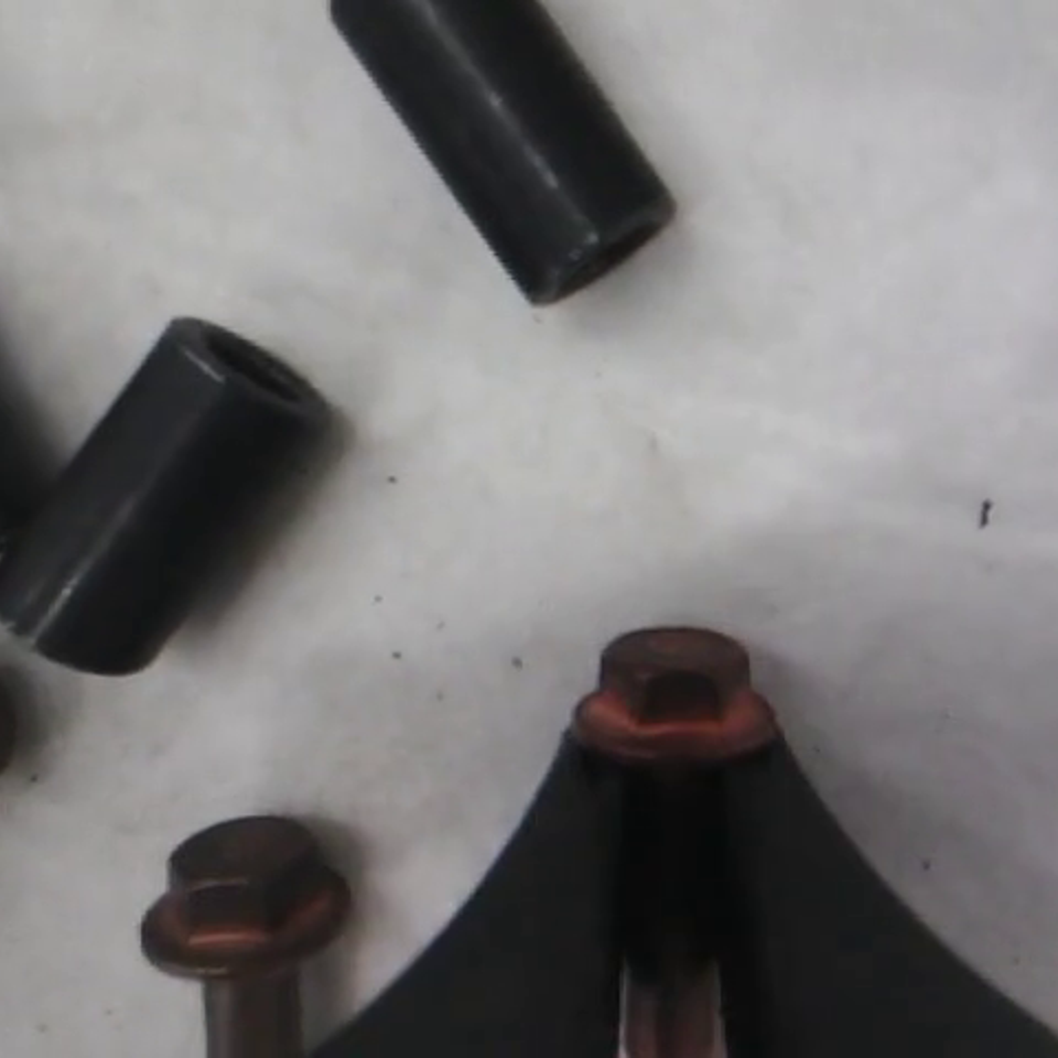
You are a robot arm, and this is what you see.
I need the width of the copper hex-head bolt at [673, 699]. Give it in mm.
17 mm.
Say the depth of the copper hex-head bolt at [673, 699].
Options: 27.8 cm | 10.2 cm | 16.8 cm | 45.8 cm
10.2 cm
